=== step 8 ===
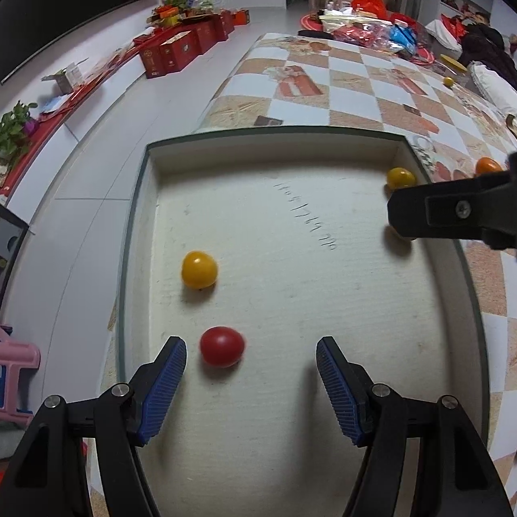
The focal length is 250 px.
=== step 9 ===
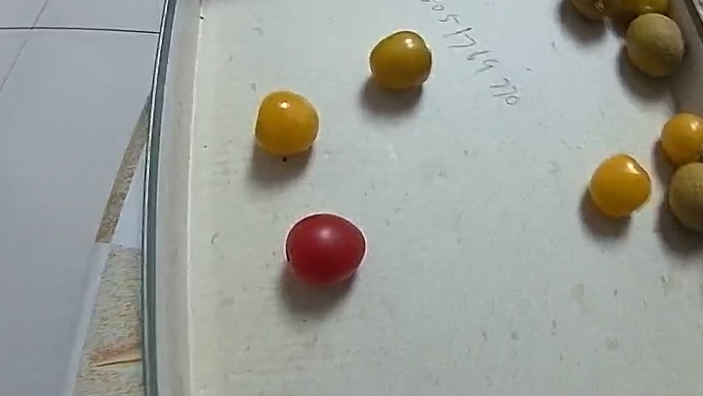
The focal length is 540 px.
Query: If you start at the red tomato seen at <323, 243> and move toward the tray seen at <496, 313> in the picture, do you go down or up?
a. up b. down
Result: b
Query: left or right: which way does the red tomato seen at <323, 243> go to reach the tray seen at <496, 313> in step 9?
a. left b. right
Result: b
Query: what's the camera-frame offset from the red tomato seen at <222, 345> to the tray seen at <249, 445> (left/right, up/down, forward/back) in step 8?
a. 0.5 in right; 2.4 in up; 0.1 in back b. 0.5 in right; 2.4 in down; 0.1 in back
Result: b
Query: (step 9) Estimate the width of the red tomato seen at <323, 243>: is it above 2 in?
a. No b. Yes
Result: a
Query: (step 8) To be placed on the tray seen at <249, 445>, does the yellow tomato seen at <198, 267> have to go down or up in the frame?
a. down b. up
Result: a
